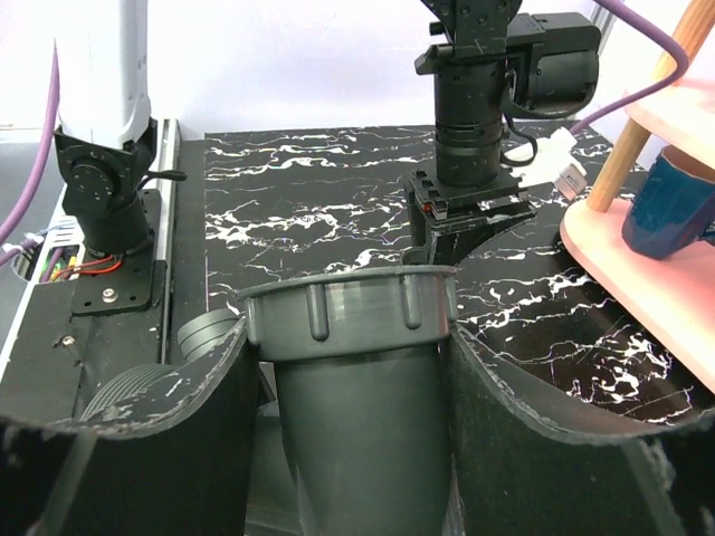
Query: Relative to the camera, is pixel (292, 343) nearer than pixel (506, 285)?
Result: yes
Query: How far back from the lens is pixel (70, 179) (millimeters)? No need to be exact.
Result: 380 millimeters
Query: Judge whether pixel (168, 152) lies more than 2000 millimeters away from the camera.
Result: no
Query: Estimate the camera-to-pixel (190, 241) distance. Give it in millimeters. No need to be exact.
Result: 512 millimeters
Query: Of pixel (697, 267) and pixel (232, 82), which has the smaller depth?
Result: pixel (697, 267)
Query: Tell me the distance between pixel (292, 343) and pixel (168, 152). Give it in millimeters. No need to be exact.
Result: 612 millimeters
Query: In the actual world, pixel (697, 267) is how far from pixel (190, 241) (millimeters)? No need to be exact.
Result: 592 millimeters
